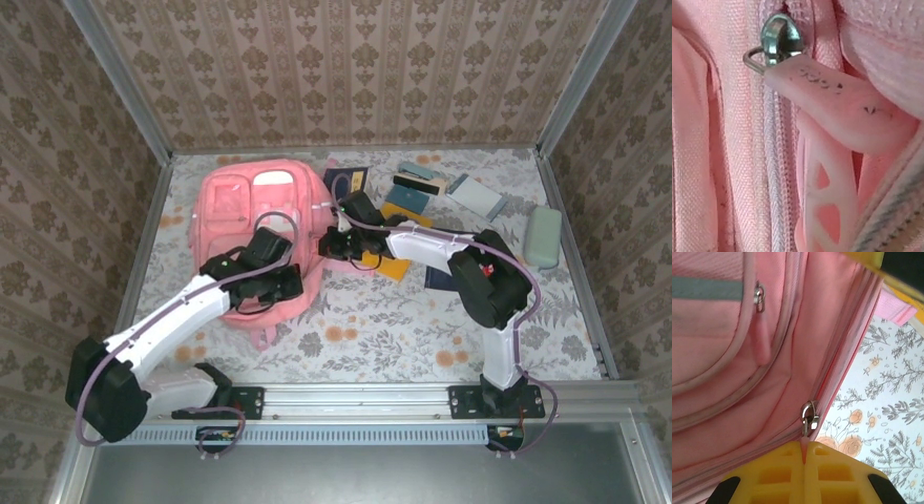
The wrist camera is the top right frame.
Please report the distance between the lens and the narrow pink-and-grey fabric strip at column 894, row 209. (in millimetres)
61 millimetres.
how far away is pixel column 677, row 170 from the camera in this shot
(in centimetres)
12.8 centimetres.
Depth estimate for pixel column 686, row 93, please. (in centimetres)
12.4 centimetres.
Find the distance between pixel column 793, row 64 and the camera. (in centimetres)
8.3 centimetres.
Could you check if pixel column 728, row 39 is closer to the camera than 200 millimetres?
Yes.
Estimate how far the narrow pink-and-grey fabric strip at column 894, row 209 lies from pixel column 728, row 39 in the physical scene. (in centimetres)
6.2 centimetres.
